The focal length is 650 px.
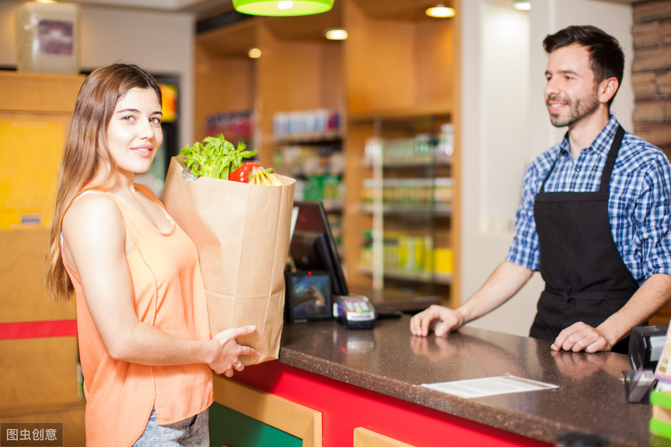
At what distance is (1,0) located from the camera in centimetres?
653

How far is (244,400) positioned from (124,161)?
984 mm

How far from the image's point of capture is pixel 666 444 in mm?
1176

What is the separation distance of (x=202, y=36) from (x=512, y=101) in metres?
4.16

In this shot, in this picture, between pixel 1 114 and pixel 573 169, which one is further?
pixel 1 114

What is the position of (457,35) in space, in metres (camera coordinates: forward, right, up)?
(4.71, 0.89, 1.37)

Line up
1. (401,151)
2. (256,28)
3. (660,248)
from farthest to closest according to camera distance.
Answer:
(256,28), (401,151), (660,248)

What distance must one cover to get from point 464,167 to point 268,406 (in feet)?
9.83

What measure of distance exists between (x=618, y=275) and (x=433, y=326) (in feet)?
2.20

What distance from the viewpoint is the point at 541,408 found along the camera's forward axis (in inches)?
54.6

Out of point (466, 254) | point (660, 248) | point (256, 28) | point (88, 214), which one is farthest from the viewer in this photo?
point (256, 28)

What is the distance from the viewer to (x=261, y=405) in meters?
2.15

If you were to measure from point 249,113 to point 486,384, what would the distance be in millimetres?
6229

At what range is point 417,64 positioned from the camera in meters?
6.26

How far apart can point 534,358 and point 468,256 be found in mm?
2792

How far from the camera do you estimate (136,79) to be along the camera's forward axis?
1.67 m

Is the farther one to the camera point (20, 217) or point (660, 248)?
point (20, 217)

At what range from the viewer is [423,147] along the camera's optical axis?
5301 mm

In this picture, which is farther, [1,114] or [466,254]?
[466,254]

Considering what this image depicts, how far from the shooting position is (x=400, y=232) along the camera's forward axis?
5.65 m

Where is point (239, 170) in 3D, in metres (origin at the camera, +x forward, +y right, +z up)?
(1.83, -0.27, 0.15)

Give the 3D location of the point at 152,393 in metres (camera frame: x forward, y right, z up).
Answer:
(1.65, -0.47, -0.43)

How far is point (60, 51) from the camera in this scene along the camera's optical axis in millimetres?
3383
